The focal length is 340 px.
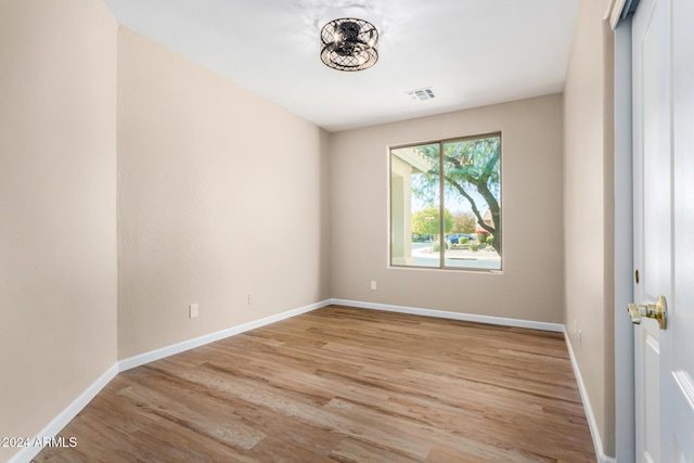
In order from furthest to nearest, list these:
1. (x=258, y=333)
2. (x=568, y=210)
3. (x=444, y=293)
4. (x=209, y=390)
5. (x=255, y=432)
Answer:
(x=444, y=293) > (x=258, y=333) > (x=568, y=210) > (x=209, y=390) > (x=255, y=432)

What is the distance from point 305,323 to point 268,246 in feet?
3.40

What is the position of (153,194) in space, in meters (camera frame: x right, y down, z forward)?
(-1.63, -0.31, 2.88)

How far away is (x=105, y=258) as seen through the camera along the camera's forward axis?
2465mm

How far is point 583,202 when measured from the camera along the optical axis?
217 centimetres

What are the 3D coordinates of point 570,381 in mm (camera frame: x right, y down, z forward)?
(1650, 1103, 2514)

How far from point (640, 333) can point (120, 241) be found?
3.23 m

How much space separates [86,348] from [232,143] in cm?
226

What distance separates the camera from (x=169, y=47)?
2934mm

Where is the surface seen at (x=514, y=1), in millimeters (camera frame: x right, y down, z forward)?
(1146, -1573, 2334)

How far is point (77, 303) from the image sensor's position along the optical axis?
2125 millimetres

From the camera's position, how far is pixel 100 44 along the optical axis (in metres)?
2.41

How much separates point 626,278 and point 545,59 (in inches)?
96.4

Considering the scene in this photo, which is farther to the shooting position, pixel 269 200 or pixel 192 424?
pixel 269 200

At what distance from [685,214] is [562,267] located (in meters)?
3.63

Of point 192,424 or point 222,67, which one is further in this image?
point 222,67

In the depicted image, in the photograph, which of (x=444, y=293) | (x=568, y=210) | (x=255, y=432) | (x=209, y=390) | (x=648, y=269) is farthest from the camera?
(x=444, y=293)

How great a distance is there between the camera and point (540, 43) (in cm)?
284

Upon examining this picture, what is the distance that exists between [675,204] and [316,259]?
448 centimetres

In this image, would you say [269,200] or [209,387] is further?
[269,200]

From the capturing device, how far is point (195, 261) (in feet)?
10.6

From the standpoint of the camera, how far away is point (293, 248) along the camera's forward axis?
179 inches

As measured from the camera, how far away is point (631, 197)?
1.46 m
